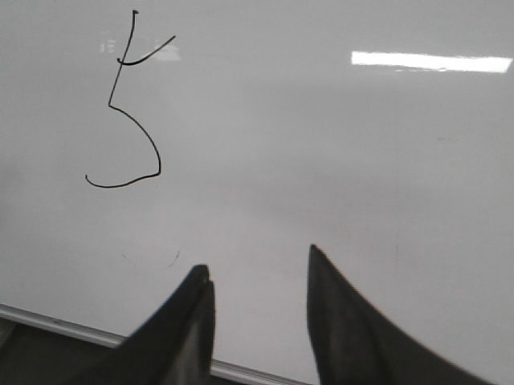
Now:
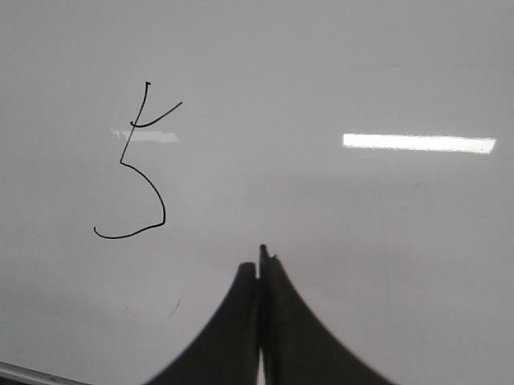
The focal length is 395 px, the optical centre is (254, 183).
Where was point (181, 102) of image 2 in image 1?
[174, 35]
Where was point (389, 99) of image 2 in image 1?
[418, 38]
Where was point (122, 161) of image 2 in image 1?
[110, 104]
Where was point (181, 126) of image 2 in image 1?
[174, 64]
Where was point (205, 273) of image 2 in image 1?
[204, 225]
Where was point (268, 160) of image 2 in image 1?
[273, 106]
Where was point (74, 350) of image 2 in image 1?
[74, 296]
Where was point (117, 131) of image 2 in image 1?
[104, 70]
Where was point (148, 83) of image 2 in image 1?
[135, 12]
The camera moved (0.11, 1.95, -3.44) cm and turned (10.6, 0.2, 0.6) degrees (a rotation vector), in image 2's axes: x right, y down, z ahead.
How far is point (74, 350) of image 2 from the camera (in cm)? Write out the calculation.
Match in image 1: (74, 296)
Lens distortion: small
Corrected for the turn = (74, 296) rotated by (-10.6, -0.2, -0.6) degrees = (60, 383)
Parallax in y = 383 − 350 = 33 px
Pixels from centre = 383 − 183 = 200 px
Depth = (focal length × move down − pixels from centre × move ahead) ÷ parallax = (395 × 1.95 − 200 × (-3.44)) ÷ 33 = (770.25 − (-688)) ÷ 33 = 1458.25 ÷ 33 = 44.2 cm
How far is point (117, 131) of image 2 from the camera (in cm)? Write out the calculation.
Match in image 1: (104, 70)
Lens distortion: small
Corrected for the turn = (104, 70) rotated by (-10.6, -0.2, -0.6) degrees = (107, 147)
Parallax in y = 147 − 131 = 16 px
Pixels from centre = 147 − 183 = -36 px
Depth = (focal length × move down − pixels from centre × move ahead) ÷ parallax = (395 × 1.95 − (-36) × (-3.44)) ÷ 16 = (770.25 − 123.84) ÷ 16 = 646.41 ÷ 16 = 40.4 cm
